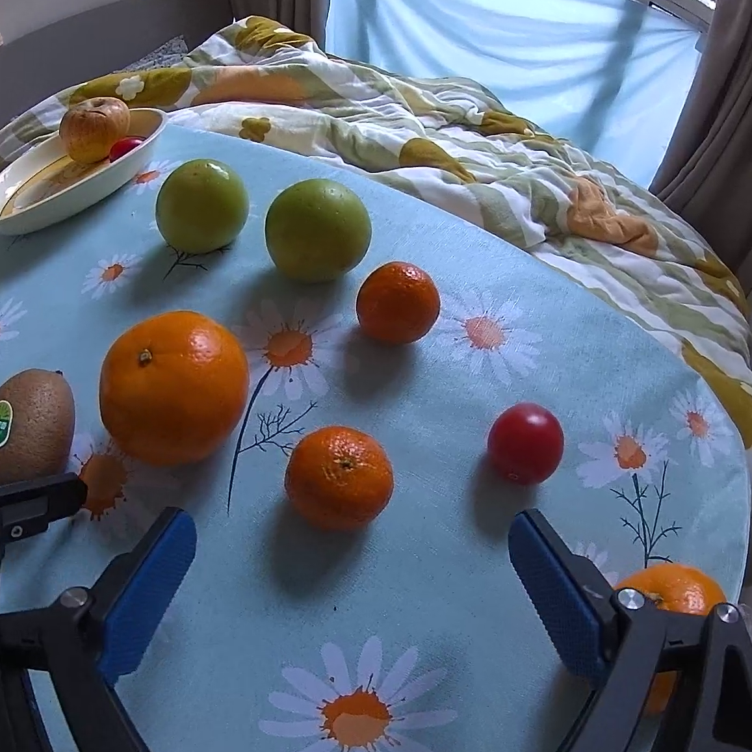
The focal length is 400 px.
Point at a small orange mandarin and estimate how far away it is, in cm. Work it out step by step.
Location: (397, 301)
Opposite edges: (356, 303), (440, 303)
Span in pixels = 440 − 356 = 84 px
Real span ≈ 3.6 cm
Depth = focal length × real span ÷ span in pixels = 400 × 3.6 ÷ 84 = 17.1 cm
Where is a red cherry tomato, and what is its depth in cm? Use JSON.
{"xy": [527, 439], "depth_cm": 13.8}
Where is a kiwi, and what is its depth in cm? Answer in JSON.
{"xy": [25, 439], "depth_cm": 11.4}
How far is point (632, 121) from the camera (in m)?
0.790
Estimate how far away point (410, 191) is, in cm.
44.2
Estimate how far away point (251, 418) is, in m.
0.161
